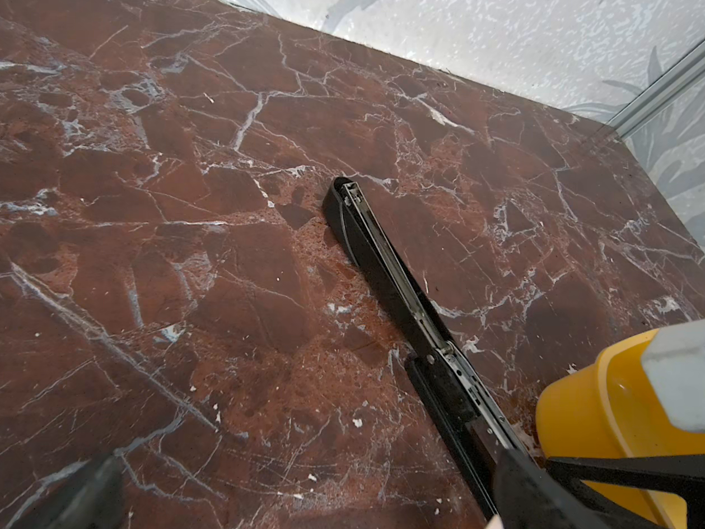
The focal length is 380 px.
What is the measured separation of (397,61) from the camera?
0.501m

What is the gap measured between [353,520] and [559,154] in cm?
53.9

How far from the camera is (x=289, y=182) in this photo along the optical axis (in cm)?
30.9

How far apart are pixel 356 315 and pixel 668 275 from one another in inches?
18.51

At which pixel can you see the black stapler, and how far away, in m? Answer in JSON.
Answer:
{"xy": [388, 277], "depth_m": 0.273}

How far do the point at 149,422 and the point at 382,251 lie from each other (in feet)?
0.584

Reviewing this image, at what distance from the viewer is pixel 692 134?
2.307ft

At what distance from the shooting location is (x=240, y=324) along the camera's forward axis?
23.2 centimetres

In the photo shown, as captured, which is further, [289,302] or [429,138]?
[429,138]

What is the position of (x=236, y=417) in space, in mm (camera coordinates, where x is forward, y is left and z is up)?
(205, 65, -79)

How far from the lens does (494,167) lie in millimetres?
474

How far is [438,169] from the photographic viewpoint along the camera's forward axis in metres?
0.417

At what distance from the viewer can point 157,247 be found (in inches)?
9.02

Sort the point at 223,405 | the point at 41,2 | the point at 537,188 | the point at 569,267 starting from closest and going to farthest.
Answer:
the point at 223,405 < the point at 41,2 < the point at 569,267 < the point at 537,188

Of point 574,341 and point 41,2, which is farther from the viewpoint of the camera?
point 574,341

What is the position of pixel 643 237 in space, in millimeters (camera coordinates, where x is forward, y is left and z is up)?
(556, -384, 34)

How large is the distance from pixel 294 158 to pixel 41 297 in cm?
20.9

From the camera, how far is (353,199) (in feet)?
0.951
